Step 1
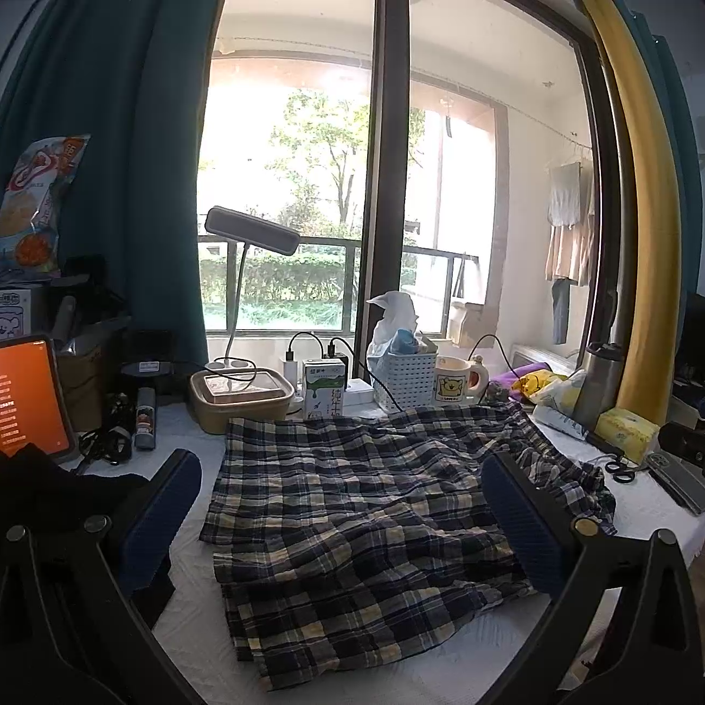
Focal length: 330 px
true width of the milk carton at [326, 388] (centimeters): 6.4
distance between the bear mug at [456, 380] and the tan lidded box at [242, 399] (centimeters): 40.8
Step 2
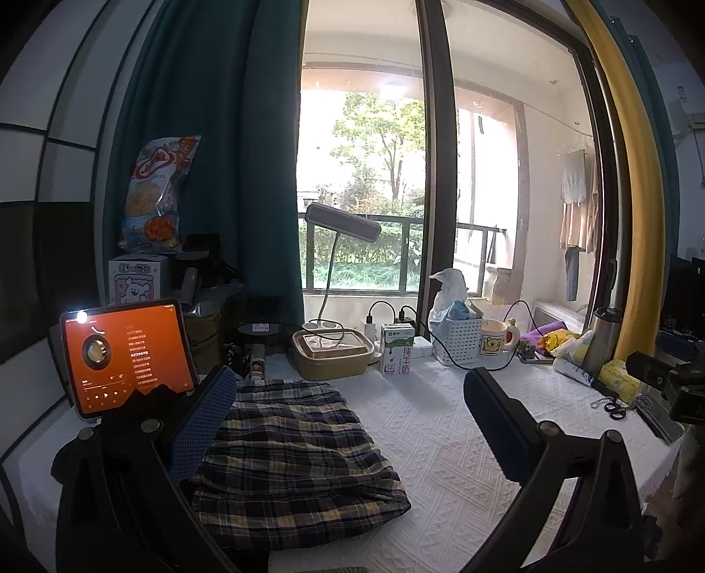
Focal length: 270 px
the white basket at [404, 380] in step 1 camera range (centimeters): 58.2
